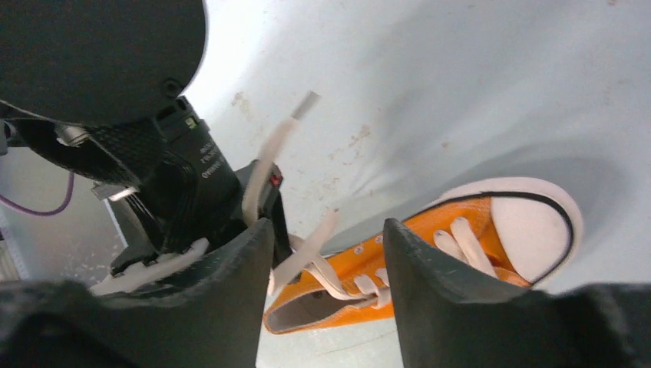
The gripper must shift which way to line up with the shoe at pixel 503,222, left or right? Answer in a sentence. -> With the gripper as reference, the shoe at pixel 503,222 sits to the right.
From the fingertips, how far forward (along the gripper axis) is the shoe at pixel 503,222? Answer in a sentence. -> Along the gripper's pointing direction, the shoe at pixel 503,222 lies ahead of the fingertips by 3.7 centimeters.
